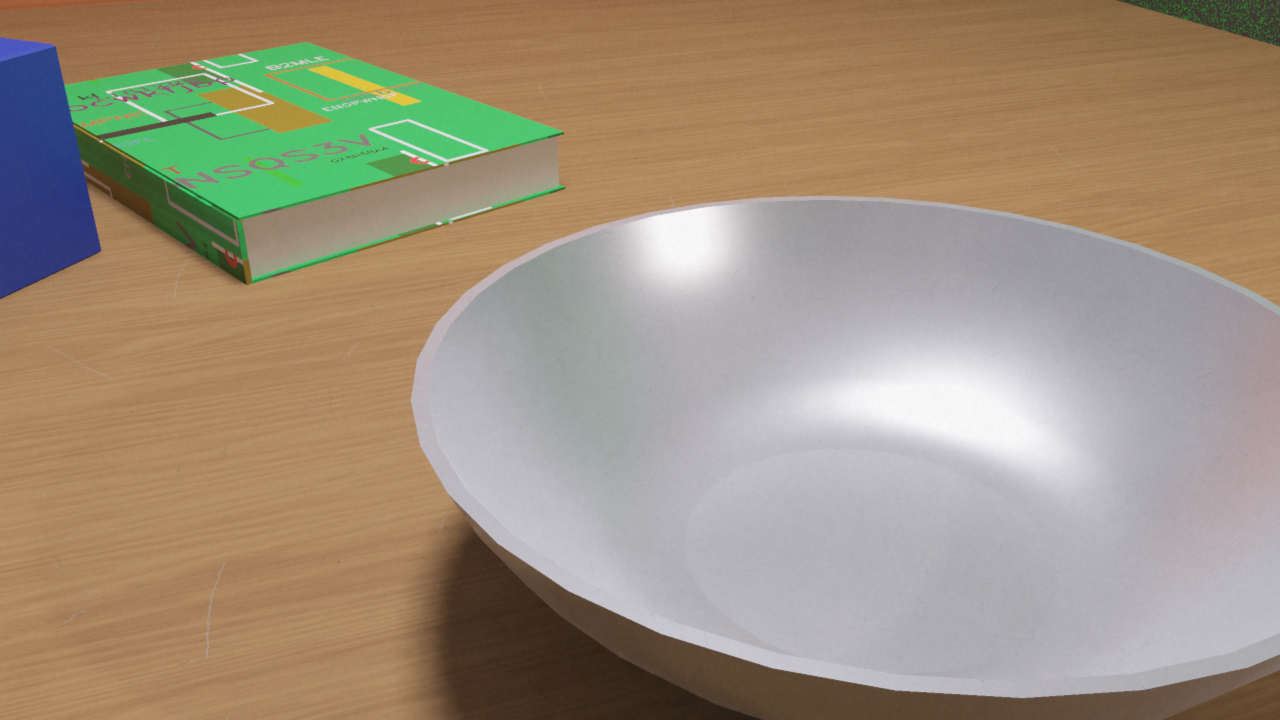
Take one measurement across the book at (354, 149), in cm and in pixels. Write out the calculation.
True size ≈ 15.9 cm
Endpoints: (106, 193), (528, 119)
Apparent size = √((528 − 106)² + (193 − 119)²) = 428 px
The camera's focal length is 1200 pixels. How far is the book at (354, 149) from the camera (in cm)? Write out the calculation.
Distance from the camera = focal length × true size ÷ apparent size = 1200 × 15.9 ÷ 428 = 44.6 cm
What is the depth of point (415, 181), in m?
0.414
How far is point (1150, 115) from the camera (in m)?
0.548
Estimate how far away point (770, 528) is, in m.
0.260
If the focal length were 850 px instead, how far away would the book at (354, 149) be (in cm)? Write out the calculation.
Distance from the camera = focal length × true size ÷ apparent size = 850 × 15.9 ÷ 428 = 31.6 cm
